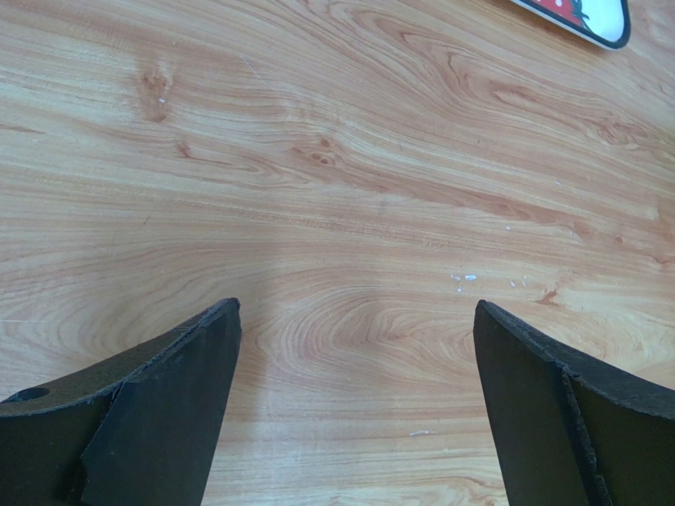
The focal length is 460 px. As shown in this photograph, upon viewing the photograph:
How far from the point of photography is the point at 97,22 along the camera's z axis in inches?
8.73

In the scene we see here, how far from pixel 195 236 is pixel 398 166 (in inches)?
5.20

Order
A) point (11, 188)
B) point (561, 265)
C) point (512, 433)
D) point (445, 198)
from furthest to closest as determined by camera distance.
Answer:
point (561, 265) > point (445, 198) > point (11, 188) > point (512, 433)

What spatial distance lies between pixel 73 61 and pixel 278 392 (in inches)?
7.12

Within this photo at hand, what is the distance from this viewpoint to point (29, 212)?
0.193m

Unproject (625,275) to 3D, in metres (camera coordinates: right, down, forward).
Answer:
(0.242, 0.019, 0.370)

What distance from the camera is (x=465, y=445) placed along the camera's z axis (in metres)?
0.264

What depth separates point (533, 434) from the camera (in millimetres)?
96

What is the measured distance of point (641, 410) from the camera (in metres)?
0.062

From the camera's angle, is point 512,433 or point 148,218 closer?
point 512,433

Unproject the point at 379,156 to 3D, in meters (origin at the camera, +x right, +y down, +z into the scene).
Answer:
(0.026, -0.059, 0.280)

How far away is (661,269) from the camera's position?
39.6 cm

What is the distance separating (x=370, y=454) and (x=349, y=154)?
6.58 inches

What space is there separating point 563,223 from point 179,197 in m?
0.281

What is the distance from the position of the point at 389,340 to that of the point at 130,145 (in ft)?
0.542

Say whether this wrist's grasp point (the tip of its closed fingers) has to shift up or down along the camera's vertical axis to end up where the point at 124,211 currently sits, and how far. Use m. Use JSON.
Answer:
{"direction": "up", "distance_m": 0.039}

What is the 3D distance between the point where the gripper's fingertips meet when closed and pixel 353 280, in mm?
105

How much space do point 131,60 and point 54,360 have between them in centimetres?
14.3

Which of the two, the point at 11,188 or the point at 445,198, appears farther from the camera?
the point at 445,198

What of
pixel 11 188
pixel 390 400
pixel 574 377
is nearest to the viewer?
pixel 574 377

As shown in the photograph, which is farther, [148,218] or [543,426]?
[148,218]

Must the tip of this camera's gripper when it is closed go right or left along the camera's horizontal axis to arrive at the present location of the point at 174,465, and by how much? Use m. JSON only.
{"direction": "left", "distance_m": 0.041}

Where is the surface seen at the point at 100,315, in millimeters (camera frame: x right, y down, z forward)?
(-100, 26, 197)

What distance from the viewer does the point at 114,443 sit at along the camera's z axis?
0.074m

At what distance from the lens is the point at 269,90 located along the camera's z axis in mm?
255

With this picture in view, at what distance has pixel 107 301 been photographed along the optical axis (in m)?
0.199

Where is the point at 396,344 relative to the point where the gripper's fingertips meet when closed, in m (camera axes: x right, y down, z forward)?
(0.027, 0.032, 0.109)
